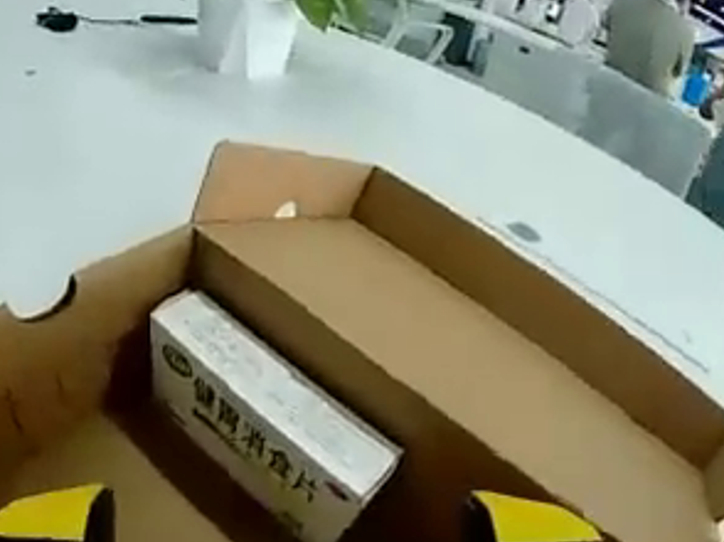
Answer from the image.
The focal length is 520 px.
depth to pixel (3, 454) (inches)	7.0
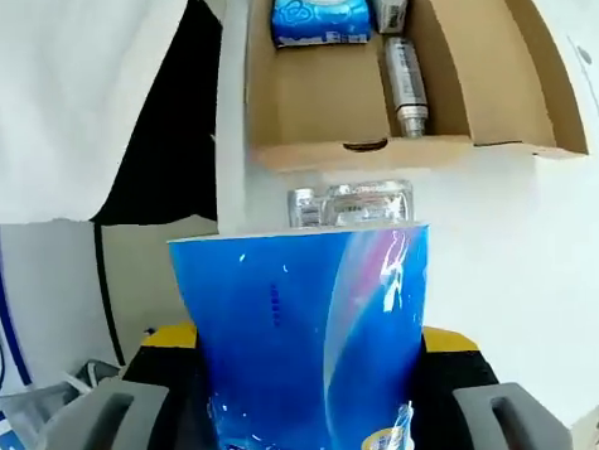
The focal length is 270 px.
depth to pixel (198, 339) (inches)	3.3
